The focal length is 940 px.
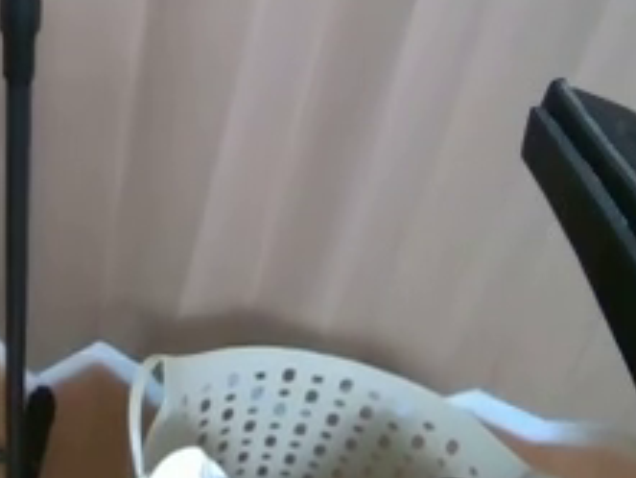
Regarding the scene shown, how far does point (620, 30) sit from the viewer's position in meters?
1.057

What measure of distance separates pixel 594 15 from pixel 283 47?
32.3 cm

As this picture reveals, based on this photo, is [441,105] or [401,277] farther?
[401,277]

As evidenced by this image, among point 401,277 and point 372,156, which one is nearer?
point 372,156

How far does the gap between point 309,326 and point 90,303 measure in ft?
1.073

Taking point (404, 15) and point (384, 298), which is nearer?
point (404, 15)

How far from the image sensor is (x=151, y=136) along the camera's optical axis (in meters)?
1.173

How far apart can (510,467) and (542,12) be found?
0.494m

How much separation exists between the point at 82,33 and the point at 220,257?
1.293 ft

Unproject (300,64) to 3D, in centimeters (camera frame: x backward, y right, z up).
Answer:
(-108.4, -2.1, 20.0)

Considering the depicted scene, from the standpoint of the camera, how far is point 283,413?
4.048 ft

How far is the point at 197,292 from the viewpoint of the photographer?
133.0 centimetres

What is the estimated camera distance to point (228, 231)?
4.115 feet

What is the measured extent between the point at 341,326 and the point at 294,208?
0.237 meters

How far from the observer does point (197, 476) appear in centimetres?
97.3

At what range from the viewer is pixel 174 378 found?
3.507ft

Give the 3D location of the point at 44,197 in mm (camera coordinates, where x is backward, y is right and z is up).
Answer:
(-1181, -352, 53)

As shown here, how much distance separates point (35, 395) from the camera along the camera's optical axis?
138.4cm

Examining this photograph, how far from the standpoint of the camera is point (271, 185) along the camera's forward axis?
122.4cm

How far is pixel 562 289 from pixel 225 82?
57.4cm

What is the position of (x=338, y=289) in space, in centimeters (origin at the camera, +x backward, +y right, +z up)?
(-134.3, 2.3, -6.7)
